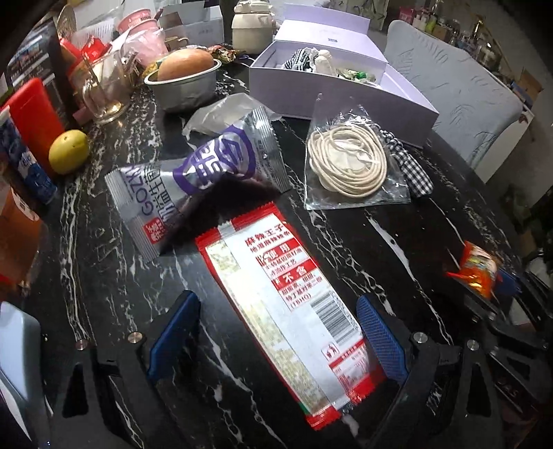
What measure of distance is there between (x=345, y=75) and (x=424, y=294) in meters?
0.378

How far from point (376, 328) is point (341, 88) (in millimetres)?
210

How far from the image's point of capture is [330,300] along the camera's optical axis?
0.110 meters

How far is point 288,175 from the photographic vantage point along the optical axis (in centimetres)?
16.6

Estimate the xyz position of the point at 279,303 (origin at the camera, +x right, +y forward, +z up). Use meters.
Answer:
(0.002, 0.109, -0.037)

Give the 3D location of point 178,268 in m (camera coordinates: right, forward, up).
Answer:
(-0.062, 0.124, -0.022)

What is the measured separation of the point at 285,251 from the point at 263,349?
58 millimetres

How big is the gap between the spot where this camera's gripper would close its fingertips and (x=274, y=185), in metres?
0.071

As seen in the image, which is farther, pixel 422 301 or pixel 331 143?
pixel 331 143

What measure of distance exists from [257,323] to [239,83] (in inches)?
12.78

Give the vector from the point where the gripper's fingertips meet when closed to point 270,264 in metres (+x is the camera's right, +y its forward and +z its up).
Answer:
(-0.003, -0.010, 0.017)

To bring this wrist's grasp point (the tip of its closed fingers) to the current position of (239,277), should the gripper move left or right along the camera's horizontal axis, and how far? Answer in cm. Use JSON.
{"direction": "left", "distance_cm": 2.0}

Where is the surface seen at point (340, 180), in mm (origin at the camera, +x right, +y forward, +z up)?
(47, 148, 39)

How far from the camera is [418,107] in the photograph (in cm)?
16.4

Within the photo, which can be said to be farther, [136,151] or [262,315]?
[136,151]

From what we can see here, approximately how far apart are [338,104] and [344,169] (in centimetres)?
9.5

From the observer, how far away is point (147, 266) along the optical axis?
0.123 metres

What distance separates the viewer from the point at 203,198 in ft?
0.403

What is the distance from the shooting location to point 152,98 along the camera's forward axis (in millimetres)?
248

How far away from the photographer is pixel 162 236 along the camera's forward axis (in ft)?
0.394

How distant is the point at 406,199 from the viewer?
14.9 centimetres

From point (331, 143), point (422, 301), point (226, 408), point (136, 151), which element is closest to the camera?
point (226, 408)

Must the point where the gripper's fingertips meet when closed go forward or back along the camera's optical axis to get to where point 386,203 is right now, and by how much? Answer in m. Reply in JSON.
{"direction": "forward", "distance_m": 0.028}

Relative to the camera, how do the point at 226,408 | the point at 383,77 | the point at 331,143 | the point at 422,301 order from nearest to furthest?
the point at 226,408 < the point at 422,301 < the point at 331,143 < the point at 383,77

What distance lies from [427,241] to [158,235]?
0.201 metres

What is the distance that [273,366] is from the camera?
0.095 m
